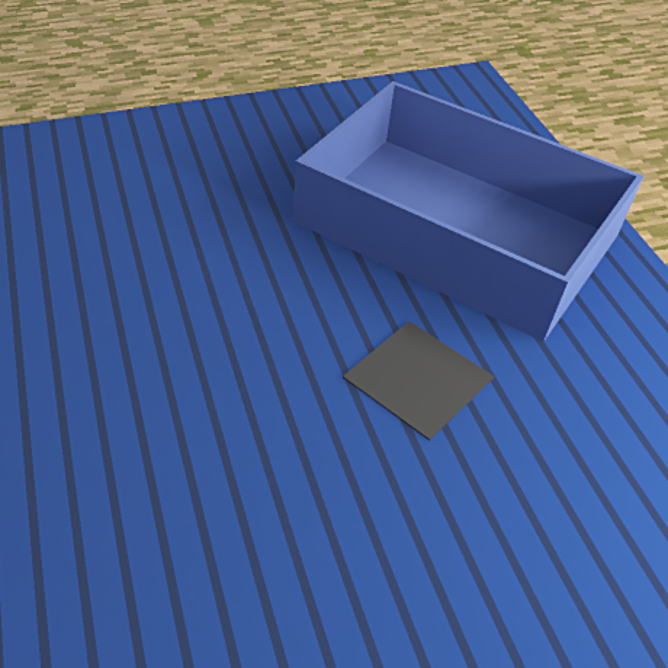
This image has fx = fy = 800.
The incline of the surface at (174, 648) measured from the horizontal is 0 deg.
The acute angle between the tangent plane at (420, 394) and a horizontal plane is 0 deg.
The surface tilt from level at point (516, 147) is 90 deg.
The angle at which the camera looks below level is 47 deg.
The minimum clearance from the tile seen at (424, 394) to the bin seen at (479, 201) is 5.2 cm.
